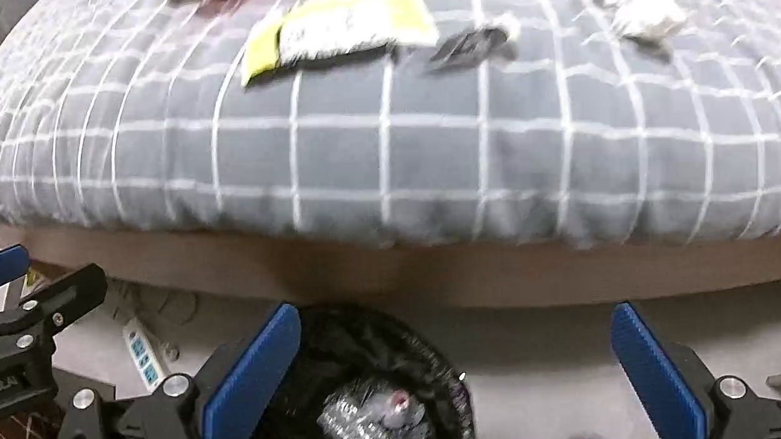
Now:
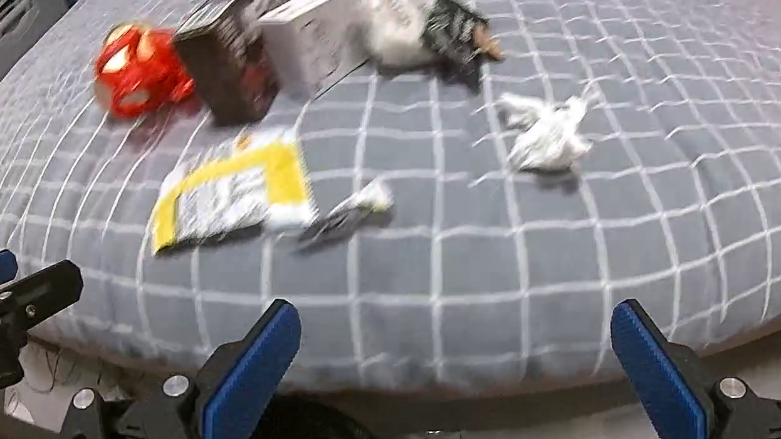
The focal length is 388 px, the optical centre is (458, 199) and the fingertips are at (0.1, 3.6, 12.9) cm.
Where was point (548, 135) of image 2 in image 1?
[645, 9]
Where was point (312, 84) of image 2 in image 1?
out of view
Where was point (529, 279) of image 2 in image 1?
[645, 119]
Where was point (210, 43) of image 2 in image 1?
out of view
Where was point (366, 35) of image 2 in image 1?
out of view
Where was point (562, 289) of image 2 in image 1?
[672, 134]
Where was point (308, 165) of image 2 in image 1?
[427, 5]
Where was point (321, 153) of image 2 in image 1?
[436, 1]
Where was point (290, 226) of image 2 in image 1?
[420, 46]
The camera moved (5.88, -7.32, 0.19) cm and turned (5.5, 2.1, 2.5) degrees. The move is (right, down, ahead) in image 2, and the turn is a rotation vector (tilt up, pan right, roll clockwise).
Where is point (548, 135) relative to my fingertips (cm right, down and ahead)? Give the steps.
In image 1: (645, 9)
Lens distortion: too large to triangulate
Depth by eye: about 22.9 cm
Right of the camera: about 5.5 cm
Down from the camera: about -3.9 cm
Offset = (right, down, depth) - fingertips = (5.5, -3.9, 22.9) - (0.1, 3.6, 12.9) = (5.4, -7.5, 10.0) cm
Between the fingers? no
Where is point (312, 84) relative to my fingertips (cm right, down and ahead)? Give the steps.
In image 1: out of view, so can't triangulate
Depth by eye: about 27.1 cm
Right of the camera: about -11.1 cm
Down from the camera: about -8.7 cm
Offset = (right, down, depth) - fingertips = (-11.1, -8.7, 27.1) - (0.1, 3.6, 12.9) = (-11.2, -12.3, 14.2) cm
Between the fingers? no
